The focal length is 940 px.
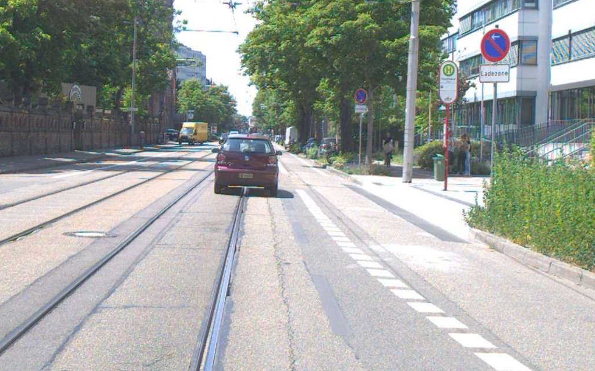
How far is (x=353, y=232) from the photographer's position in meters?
15.2

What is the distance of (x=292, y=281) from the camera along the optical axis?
383 inches

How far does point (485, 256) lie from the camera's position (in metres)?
13.3

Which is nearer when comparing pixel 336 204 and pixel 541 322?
pixel 541 322

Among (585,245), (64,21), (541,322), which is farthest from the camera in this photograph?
(64,21)

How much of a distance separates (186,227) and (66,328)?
8.02 metres

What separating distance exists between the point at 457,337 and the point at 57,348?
3.05 m

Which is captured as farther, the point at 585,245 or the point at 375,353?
the point at 585,245

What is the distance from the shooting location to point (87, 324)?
7.31 metres

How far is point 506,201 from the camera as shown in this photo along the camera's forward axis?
50.7 feet

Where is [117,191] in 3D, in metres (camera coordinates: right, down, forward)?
(-4.59, 0.14, 23.83)

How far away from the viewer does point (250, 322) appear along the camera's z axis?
7.66 meters

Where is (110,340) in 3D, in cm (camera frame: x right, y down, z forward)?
(-135, 106, 678)

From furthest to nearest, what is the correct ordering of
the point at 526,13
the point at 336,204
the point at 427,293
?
1. the point at 526,13
2. the point at 336,204
3. the point at 427,293

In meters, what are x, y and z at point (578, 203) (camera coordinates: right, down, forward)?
(3.83, 0.23, 13.13)

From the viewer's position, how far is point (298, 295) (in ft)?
29.3

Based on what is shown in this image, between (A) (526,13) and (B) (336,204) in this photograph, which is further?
(A) (526,13)

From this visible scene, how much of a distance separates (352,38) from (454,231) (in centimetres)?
2227

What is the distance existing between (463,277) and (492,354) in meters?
4.03

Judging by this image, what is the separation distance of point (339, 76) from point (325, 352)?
35149mm

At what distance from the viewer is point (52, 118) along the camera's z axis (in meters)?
51.5

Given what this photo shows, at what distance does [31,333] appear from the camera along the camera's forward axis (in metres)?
7.01

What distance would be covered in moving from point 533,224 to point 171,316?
25.1 ft
